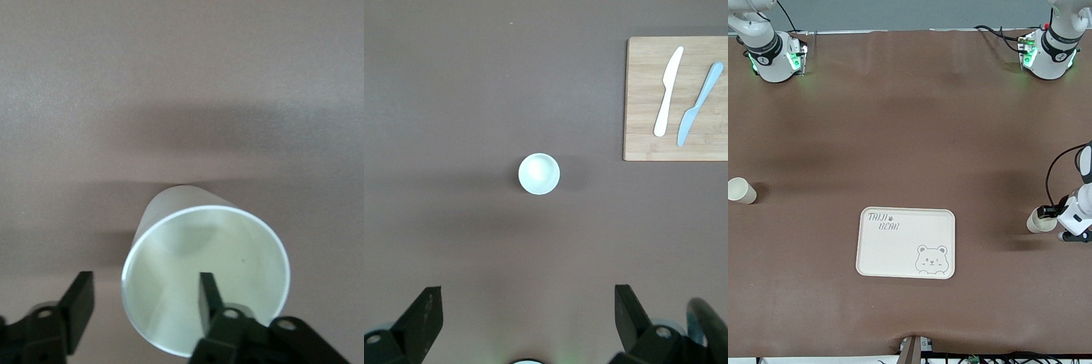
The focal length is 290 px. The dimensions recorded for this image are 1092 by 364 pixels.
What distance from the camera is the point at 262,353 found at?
104 millimetres

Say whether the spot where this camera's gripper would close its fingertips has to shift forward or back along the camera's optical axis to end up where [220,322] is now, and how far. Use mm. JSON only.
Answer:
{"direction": "back", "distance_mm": 50}

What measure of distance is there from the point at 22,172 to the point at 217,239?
14.3cm

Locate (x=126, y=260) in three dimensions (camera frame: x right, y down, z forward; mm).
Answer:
(-24, 34, 124)

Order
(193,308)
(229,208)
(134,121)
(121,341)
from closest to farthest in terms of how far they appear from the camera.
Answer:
(229,208) → (193,308) → (134,121) → (121,341)

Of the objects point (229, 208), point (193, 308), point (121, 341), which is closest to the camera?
point (229, 208)

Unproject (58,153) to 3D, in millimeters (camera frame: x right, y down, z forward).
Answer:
(-83, -19, 191)

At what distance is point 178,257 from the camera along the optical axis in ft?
0.697

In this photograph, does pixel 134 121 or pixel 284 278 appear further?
pixel 134 121

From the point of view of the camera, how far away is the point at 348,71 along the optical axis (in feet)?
0.675

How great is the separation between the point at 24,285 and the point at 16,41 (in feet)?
0.548

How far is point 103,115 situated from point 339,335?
0.262m

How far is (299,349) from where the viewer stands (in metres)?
0.096

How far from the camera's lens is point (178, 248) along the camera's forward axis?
0.214m

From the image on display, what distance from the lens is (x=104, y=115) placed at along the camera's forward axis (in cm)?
19.0

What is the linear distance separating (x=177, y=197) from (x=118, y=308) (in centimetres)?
11.4

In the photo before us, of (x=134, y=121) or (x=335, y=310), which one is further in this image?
(x=335, y=310)

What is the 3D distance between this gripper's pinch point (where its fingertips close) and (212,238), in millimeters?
71

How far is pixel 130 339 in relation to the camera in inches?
9.02

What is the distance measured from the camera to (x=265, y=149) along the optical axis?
21.0cm

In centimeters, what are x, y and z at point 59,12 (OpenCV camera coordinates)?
(-7.4, -10.3, 17.4)

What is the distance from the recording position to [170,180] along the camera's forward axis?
20.6cm

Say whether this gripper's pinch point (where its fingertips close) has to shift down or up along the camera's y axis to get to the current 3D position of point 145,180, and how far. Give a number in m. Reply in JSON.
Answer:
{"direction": "up", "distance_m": 0.065}

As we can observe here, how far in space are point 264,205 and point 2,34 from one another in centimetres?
20.6

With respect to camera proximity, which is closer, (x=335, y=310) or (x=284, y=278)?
(x=284, y=278)

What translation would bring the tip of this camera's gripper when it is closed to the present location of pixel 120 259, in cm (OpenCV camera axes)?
(-2.5, -0.7, 5.1)

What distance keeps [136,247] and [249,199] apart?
11.5cm
